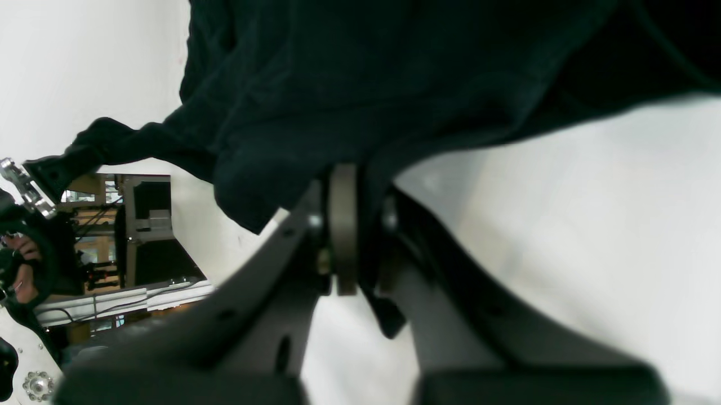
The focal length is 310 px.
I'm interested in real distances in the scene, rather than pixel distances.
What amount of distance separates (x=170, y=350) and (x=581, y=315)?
138 mm

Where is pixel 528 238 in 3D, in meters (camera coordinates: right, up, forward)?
(0.073, -0.016, 0.134)

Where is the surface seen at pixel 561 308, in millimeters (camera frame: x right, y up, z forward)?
(81, -43, 124)

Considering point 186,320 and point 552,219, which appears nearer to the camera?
point 186,320

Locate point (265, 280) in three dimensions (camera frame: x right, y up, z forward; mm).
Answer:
(-21, -17, 67)

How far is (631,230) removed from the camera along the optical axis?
0.359 feet

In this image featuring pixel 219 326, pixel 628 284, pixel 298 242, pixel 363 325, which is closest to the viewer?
pixel 219 326

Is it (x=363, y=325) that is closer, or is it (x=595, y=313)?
(x=595, y=313)

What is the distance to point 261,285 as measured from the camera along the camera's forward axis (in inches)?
2.57

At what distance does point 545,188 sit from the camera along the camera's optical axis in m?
0.13

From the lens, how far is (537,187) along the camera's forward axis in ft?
0.43

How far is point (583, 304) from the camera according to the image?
0.12 metres

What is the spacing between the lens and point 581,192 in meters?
0.12

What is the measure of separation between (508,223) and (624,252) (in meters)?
0.04

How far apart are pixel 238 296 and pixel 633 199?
0.13 meters

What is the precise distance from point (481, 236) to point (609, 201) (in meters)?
0.05

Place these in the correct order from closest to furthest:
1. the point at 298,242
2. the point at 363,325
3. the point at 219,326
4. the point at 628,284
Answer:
1. the point at 219,326
2. the point at 298,242
3. the point at 628,284
4. the point at 363,325

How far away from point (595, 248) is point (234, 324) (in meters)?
0.13

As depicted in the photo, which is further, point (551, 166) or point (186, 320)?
point (551, 166)

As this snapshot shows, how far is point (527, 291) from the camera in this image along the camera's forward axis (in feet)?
0.44

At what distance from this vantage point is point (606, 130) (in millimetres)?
111

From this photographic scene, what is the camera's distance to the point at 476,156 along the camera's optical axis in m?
0.15
